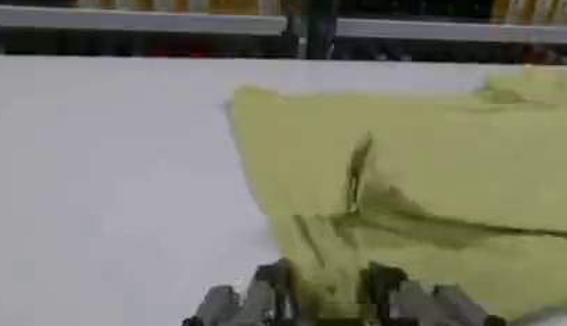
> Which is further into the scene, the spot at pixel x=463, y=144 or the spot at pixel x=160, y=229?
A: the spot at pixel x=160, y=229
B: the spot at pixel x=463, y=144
B
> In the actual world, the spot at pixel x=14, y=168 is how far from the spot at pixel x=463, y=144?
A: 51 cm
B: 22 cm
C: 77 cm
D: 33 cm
D
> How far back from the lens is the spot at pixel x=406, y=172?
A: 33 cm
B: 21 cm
A
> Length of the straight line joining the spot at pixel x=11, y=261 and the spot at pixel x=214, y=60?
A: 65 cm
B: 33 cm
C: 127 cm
B
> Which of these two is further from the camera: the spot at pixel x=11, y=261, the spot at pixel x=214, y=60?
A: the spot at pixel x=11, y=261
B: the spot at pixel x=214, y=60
B
